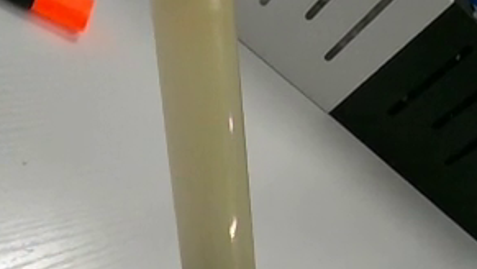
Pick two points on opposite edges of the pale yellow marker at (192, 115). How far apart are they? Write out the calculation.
Real span ≈ 1.4 cm
Edge pixels: (165, 118), (241, 110)
Span in pixels = √((241 − 165)² + (118 − 110)²) = 76 px
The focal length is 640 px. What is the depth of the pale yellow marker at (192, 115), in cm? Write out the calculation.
Depth = focal length × real span / span in pixels = 640 × 1.4 / 76 = 11.8 cm
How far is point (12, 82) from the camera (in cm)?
33.7
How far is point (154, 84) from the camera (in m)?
0.402
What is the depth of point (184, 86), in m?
0.114
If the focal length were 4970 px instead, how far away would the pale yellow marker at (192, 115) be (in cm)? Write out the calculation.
Depth = focal length × real span / span in pixels = 4970 × 1.4 / 76 = 91.6 cm
